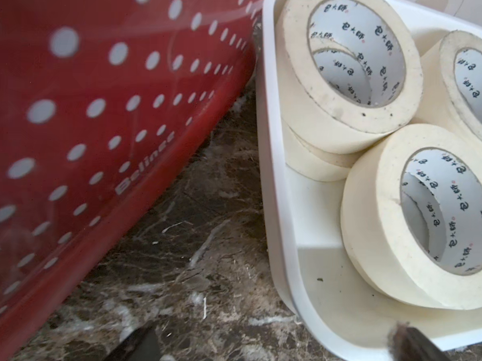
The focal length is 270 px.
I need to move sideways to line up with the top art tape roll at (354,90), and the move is 2.6 inches right.
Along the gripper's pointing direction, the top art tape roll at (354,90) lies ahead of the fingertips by 6.7 inches.
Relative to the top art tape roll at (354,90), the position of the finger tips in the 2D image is lower.
